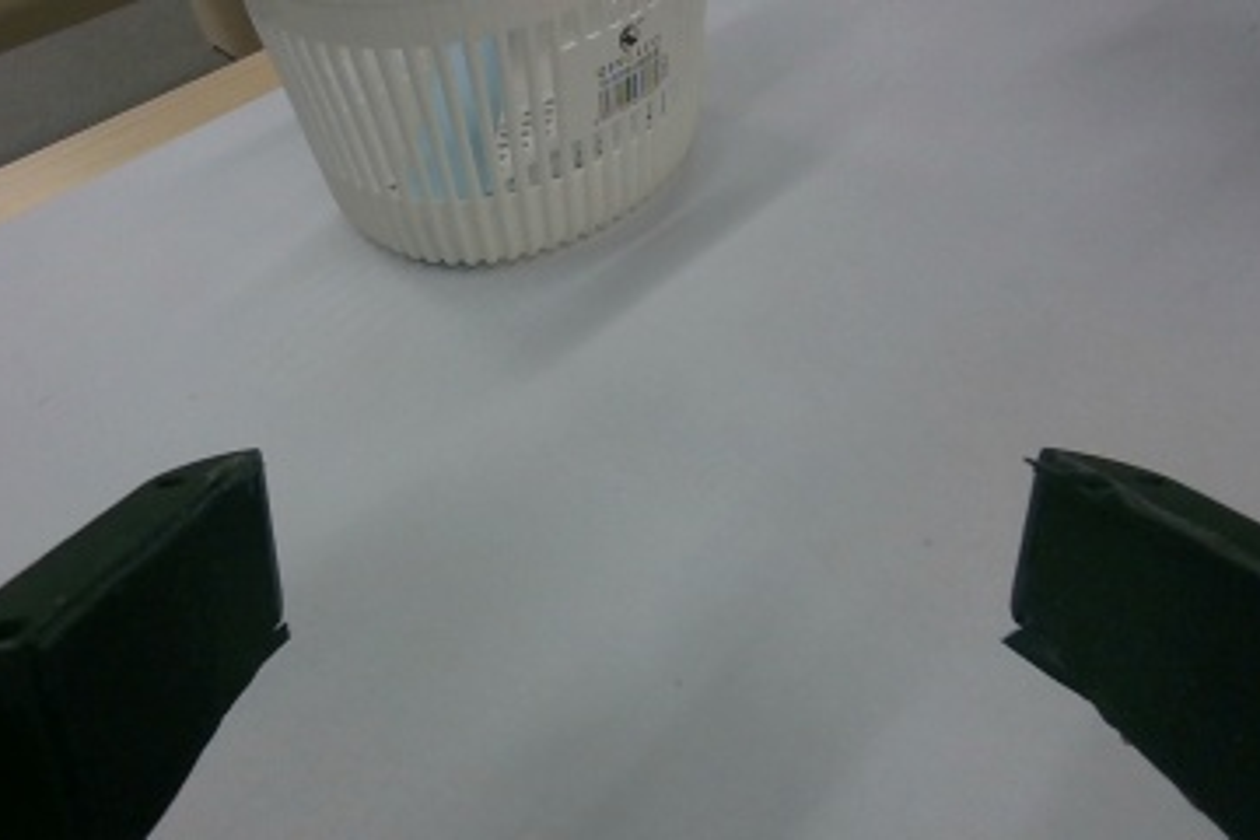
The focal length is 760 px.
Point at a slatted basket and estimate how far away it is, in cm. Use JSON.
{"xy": [491, 120], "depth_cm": 22.4}
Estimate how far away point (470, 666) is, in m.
0.18
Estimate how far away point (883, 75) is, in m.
0.34
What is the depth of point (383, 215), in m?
0.26
